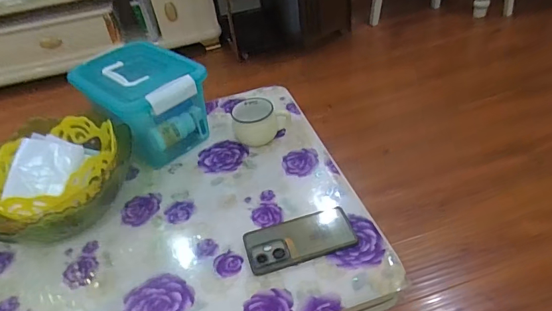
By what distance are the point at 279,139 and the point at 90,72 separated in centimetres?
39.9

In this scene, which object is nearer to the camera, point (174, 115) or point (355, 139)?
point (174, 115)

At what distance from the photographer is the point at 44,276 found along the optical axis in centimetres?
63.1

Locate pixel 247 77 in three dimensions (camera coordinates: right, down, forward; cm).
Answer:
(-15.5, -41.8, 224.7)

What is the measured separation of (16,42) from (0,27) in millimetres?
98

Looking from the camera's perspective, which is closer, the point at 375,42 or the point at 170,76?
the point at 170,76

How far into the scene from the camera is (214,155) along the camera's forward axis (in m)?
0.823

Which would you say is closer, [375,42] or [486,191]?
[486,191]

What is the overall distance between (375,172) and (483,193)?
38.1 centimetres

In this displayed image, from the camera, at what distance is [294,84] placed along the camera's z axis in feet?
6.843

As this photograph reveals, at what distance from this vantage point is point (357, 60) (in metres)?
2.172

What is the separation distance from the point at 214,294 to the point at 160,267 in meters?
0.103

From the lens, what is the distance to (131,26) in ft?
7.411

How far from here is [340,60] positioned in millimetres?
2182

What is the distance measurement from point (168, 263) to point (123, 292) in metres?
0.072

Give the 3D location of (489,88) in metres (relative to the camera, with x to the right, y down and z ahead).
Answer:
(0.842, -0.266, 1.655)

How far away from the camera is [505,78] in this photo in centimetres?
172.6

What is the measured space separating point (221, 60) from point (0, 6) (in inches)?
47.11

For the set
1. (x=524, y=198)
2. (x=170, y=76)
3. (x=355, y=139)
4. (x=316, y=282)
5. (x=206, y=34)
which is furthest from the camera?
(x=206, y=34)

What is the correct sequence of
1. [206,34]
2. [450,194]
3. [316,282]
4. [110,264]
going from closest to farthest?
[316,282] → [110,264] → [450,194] → [206,34]

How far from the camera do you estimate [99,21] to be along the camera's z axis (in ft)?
7.061

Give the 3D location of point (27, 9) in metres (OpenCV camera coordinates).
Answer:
(-1.348, -0.790, 2.276)

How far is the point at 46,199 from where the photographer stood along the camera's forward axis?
0.614 metres
